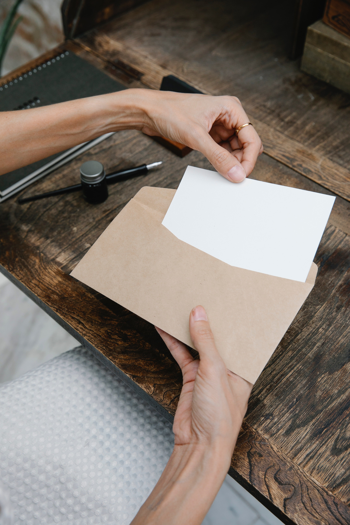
Between the white card corner inside envelope located at 250,222 and the black dip pen, the physically larger object is the black dip pen.
The estimate for the length of the kraft paper envelope located at 190,283 is 17.3cm.
A gripper closing on the black dip pen needs an opening of about 0.9cm.
Of the kraft paper envelope located at 190,283 and the black dip pen, the one farther from the camera is the black dip pen.
